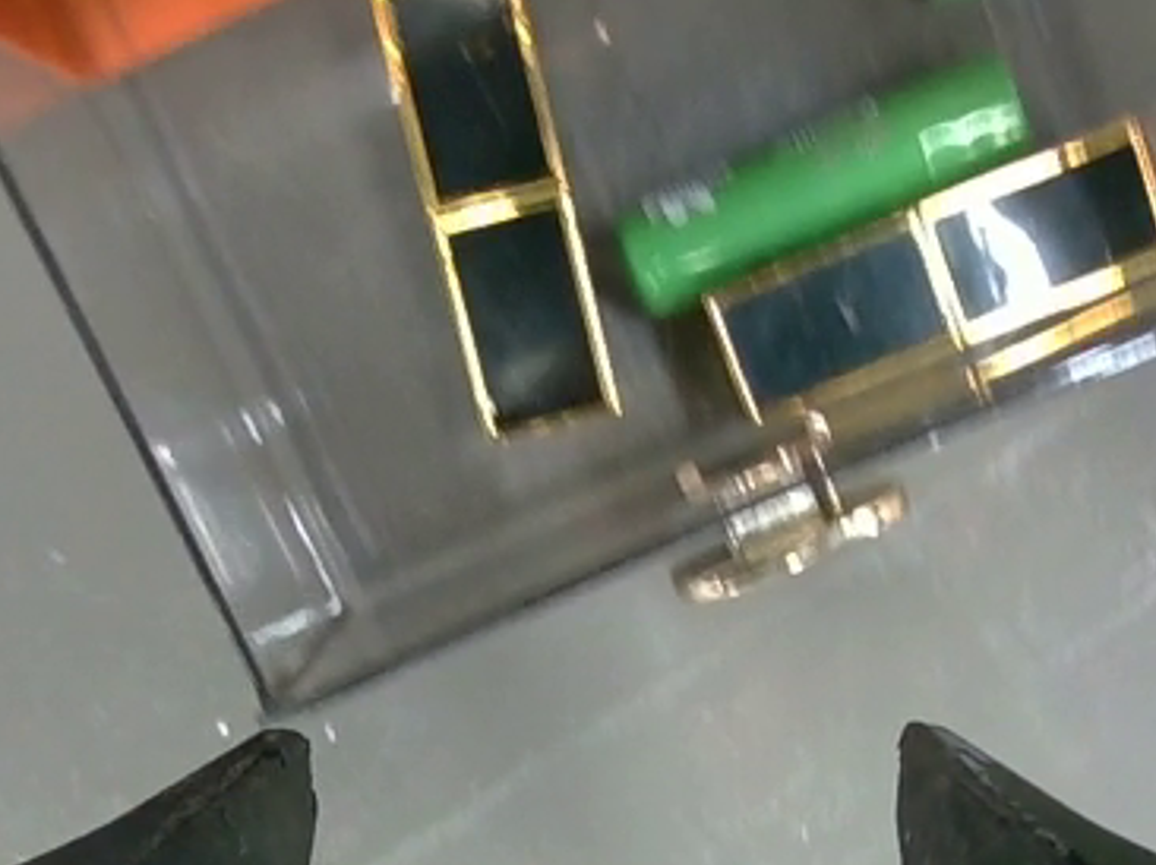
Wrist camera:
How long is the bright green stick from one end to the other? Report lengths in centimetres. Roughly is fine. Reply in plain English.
7 cm end to end.
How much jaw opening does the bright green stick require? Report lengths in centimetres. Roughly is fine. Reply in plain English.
2 cm
